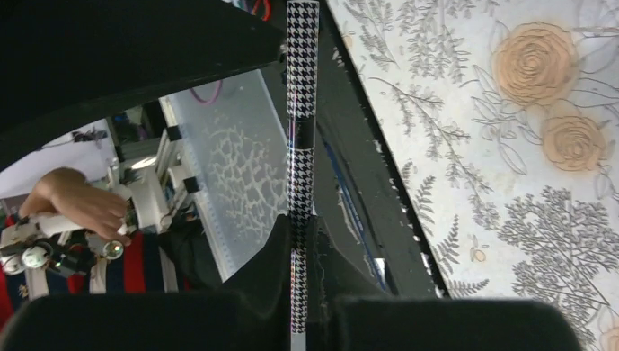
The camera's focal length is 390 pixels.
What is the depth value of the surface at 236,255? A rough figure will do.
Roughly 65 cm from the viewpoint.
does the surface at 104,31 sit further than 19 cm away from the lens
no
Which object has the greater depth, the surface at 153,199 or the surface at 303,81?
I think the surface at 153,199.
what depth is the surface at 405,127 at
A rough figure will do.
It's about 26 cm away.
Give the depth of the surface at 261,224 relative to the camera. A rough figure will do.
I'd say 52 cm.
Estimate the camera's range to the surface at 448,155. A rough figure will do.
Somewhere near 24 cm.
